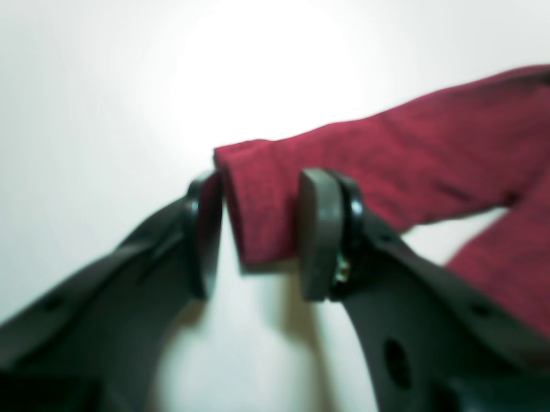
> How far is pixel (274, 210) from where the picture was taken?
The z-distance from the camera to pixel (274, 210) is 12.7 centimetres.
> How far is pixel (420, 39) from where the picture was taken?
The z-distance from the camera to pixel (420, 39) is 15.2 centimetres.
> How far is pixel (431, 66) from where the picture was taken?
The z-distance from the camera to pixel (431, 66) is 15.1 centimetres.
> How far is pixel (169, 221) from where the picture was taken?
The z-distance from the camera to pixel (169, 221) is 8.8 centimetres.
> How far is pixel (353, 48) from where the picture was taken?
The z-distance from the camera to pixel (353, 48) is 14.8 centimetres.
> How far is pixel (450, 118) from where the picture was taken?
The z-distance from the camera to pixel (450, 118) is 15.0 centimetres.
